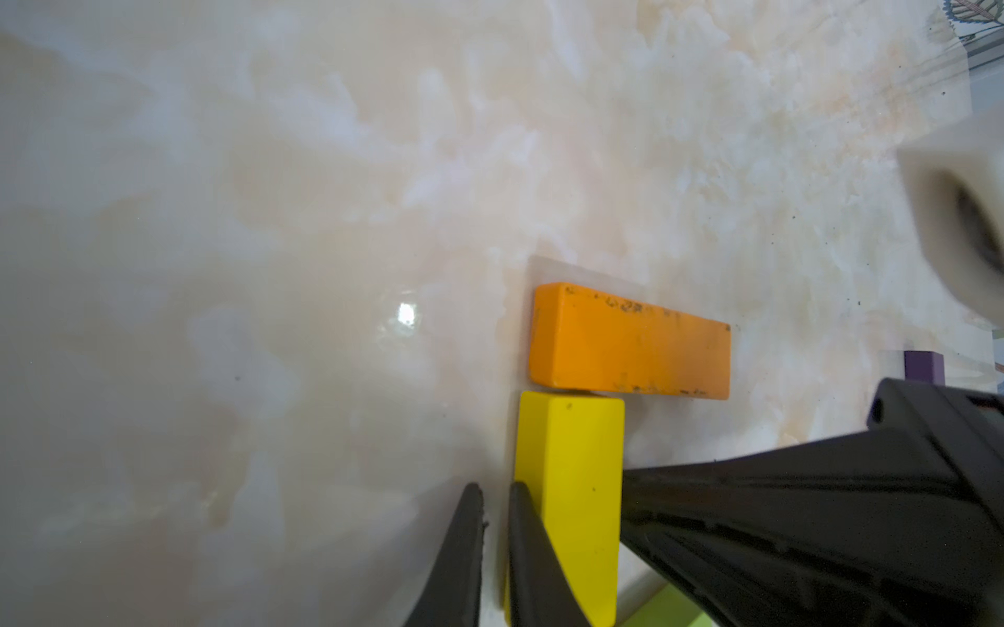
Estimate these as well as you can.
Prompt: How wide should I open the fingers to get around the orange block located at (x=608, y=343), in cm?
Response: About 2.7 centimeters, judging by the image.

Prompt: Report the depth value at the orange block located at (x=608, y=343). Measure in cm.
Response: I'd estimate 10.6 centimeters.

